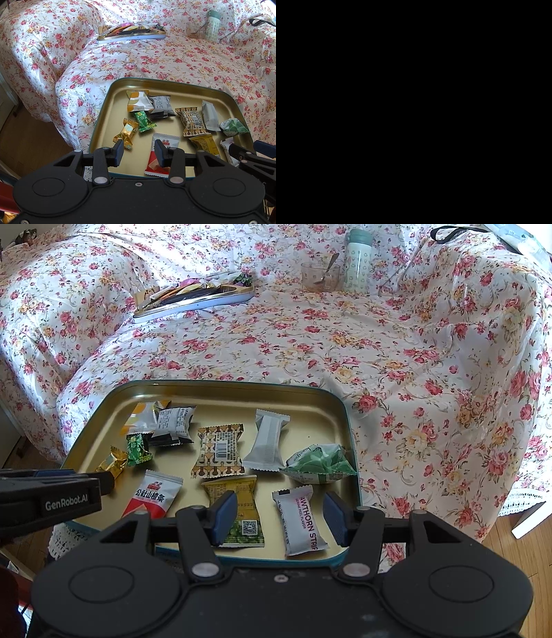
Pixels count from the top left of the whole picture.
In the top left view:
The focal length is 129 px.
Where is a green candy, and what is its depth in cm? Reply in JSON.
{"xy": [144, 120], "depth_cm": 23.6}
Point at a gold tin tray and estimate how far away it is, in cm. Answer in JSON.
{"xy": [120, 86], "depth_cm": 29.5}
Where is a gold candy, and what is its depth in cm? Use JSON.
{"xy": [126, 133], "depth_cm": 21.3}
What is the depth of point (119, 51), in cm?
41.0
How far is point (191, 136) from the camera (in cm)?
23.2
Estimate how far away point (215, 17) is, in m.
0.423
